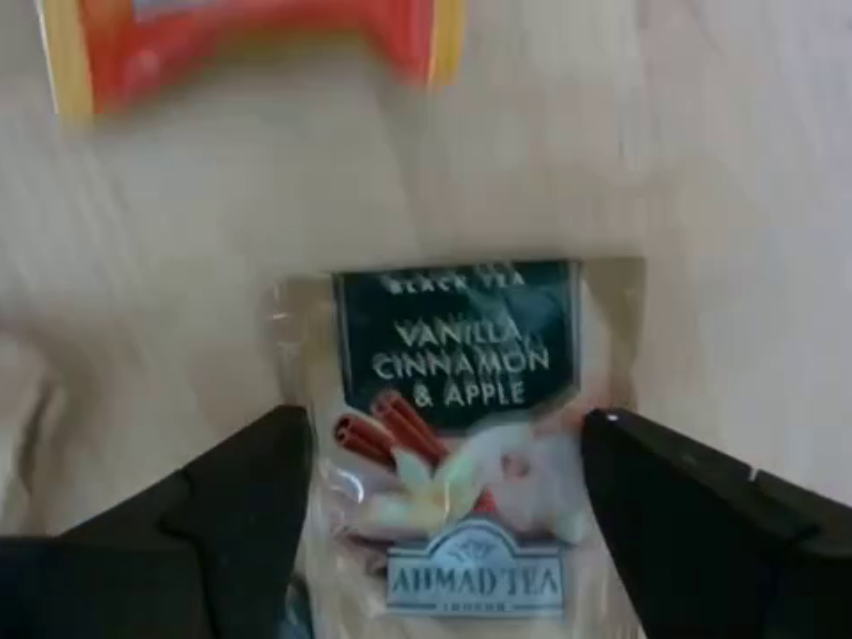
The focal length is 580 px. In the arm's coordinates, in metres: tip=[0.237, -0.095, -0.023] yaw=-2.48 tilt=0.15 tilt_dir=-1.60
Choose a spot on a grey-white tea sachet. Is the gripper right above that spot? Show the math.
Grey-white tea sachet: pixel (462, 442)
Spot straight below the gripper: (448, 418)
Gap right in the picture ≈ 0.000 m
Gap up in the picture ≈ 0.000 m
Picture right, in the arm's axes = (cos(yaw), sin(yaw)) = (cos(-2.48), sin(-2.48)) = (-0.789, -0.614)
Picture up, in the arm's axes = (-sin(yaw), cos(yaw)) = (0.614, -0.789)
Move = gap right · picture right + gap up · picture up = 0.000 · (-0.789, -0.614) + 0.000 · (0.614, -0.789) = (0.000, 0.000) m
New position = tip + move = (0.237, -0.095) + (0.000, 0.000) = (0.237, -0.095) m
Length of the move = √(0.000² + 0.000²) = 0.000 m
Lined up (within 0.02 m)? 0.000 < 0.02, so yes
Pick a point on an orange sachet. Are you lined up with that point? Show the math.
Orange sachet: pixel (174, 32)
Spot straight below the gripper: (448, 418)
Gap right in the picture ≈ -0.041 m
Gap up in the picture ≈ 0.064 m
Picture right, in the arm's axes = (cos(yaw), sin(yaw)) = (cos(-2.48), sin(-2.48)) = (-0.789, -0.614)
Picture up, in the arm's axes = (-sin(yaw), cos(yaw)) = (0.614, -0.789)
Move = gap right · picture right + gap up · picture up = -0.041 · (-0.789, -0.614) + 0.064 · (0.614, -0.789) = (0.072, -0.025) m
New position = tip + move = (0.237, -0.095) + (0.072, -0.025) = (0.309, -0.120) m
Length of the move = √(0.072² + (-0.025)²) = 0.076 m
Lined up (within 0.02 m)? 0.076 ≥ 0.02, so no
